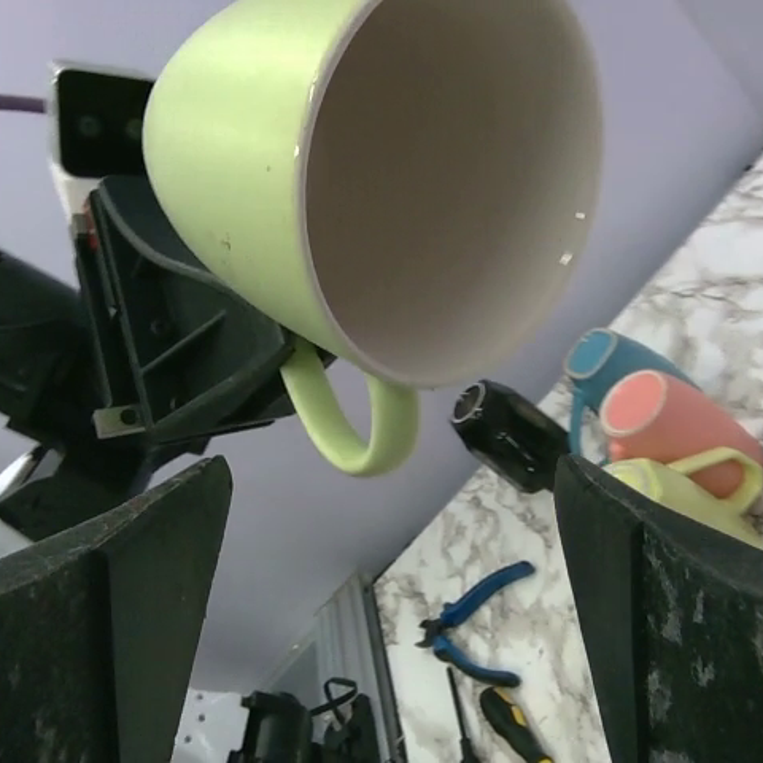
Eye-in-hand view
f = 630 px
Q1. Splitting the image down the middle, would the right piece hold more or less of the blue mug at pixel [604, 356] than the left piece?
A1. more

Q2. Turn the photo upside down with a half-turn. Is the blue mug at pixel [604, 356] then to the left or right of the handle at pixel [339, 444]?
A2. left

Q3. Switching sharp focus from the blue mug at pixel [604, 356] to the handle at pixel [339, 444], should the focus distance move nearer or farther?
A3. nearer

